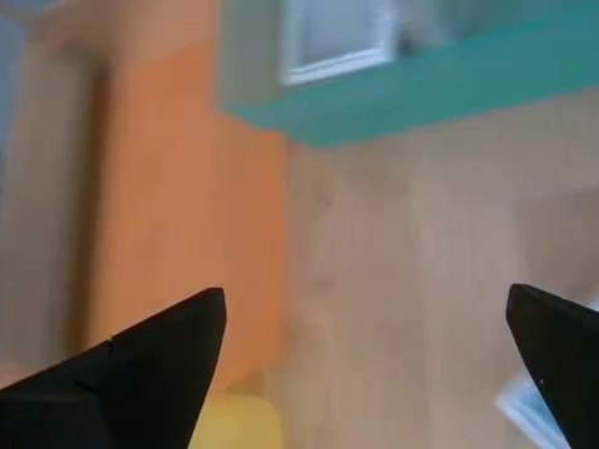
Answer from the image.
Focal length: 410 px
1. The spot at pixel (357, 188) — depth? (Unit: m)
0.216 m.
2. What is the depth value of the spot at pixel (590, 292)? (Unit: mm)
154 mm.
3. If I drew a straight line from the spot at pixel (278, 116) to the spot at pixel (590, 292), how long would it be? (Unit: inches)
6.1 in.
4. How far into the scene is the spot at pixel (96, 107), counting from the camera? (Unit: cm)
34.0 cm.
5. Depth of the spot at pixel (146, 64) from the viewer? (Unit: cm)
32.9 cm.
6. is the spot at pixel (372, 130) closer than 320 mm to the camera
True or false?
True.
